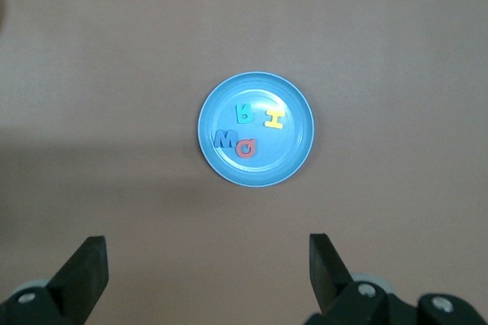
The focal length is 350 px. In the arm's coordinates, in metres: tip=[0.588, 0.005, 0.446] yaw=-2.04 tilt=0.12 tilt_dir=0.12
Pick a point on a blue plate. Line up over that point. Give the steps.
Blue plate: at (256, 127)
Going straight down, the gripper lands at: (240, 143)
Error right in the image ≈ 0.029 m
Error up in the image ≈ 0.026 m
Image right, in the arm's axes = (cos(yaw), sin(yaw)) = (cos(-2.04), sin(-2.04)) = (-0.452, -0.892)
Image up, in the arm's axes = (-sin(yaw), cos(yaw)) = (0.892, -0.452)
Move = error right × image right + error up × image up = 0.029 × (-0.452, -0.892) + 0.026 × (0.892, -0.452) = (0.010, -0.038) m
Goal = tip + move = (0.588, 0.005) + (0.010, -0.038) = (0.598, -0.033) m
Length of the move = √(0.010² + (-0.038)²) = 0.039 m
Lined up to begin with (within 0.02 m)? 0.039 ≥ 0.02, so no
